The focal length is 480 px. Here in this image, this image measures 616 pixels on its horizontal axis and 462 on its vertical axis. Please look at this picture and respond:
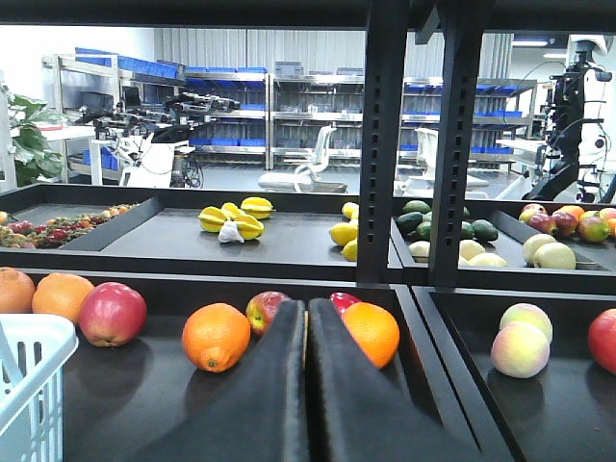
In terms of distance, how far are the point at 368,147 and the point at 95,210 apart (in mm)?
1119

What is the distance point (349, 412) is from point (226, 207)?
1.334 meters

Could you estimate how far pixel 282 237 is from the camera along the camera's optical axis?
4.279 ft

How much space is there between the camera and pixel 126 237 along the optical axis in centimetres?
126.4

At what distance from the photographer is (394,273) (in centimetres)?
89.3

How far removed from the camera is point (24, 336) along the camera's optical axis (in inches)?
18.00

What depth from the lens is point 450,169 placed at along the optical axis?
77.5 cm

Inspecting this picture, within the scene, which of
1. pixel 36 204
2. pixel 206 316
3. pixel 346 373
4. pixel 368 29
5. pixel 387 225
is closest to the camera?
pixel 346 373

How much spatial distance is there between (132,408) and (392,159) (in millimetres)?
520

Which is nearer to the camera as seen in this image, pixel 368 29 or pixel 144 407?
pixel 144 407

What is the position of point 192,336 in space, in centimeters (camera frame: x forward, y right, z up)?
(62.5, -16.3, -16.1)

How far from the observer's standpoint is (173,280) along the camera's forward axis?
80.3 centimetres

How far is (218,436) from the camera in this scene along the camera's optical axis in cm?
6.2

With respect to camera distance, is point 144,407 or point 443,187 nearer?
point 144,407

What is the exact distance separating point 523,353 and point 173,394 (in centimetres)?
45.9

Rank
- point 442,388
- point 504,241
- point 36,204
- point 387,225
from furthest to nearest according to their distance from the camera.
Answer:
1. point 36,204
2. point 504,241
3. point 387,225
4. point 442,388

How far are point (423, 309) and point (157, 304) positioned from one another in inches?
17.57

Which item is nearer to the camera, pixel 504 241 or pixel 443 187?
pixel 443 187

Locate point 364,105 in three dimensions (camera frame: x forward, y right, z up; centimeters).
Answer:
(75.9, 7.7, 17.5)

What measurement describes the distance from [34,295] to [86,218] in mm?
619

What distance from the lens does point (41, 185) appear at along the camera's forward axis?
5.023 feet

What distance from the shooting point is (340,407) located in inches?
2.82

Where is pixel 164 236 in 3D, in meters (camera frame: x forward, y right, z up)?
(1.275, -0.410, -0.058)
